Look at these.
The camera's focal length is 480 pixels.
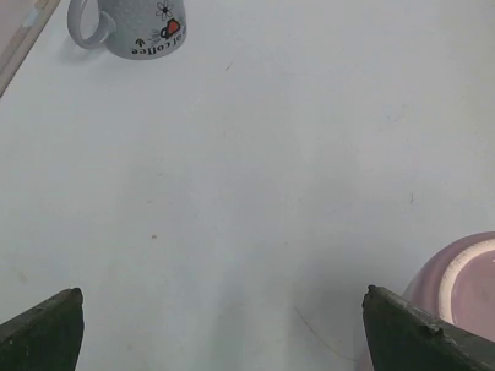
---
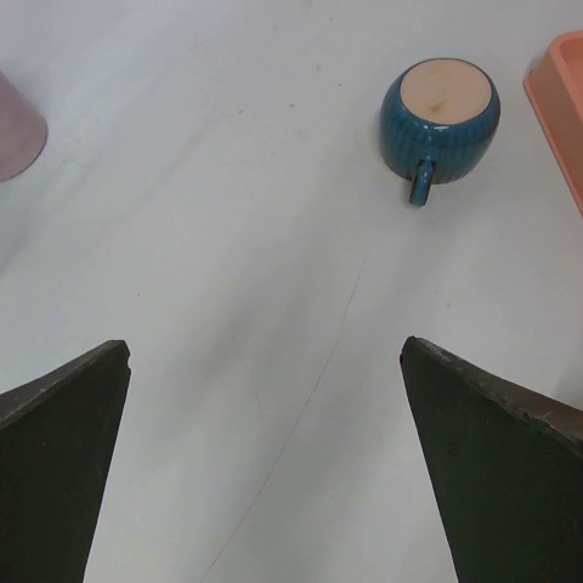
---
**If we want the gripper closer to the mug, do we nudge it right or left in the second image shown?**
right

